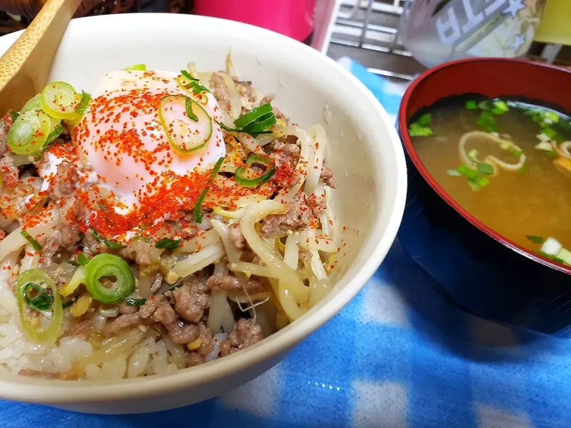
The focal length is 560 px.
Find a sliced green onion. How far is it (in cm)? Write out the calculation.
Location: (22, 305)
Edge pixels: (29, 269), (46, 340)
Apparent size = sqrt((46 - 29)^2 + (340 - 269)^2) = 73 px
Real size ≈ 2.2 cm
Depth = focal length * real size / apparent size = 560 * 2.2 / 73 = 16.9 cm
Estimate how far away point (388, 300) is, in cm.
22.9
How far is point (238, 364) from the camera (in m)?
0.139
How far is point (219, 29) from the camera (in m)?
0.232
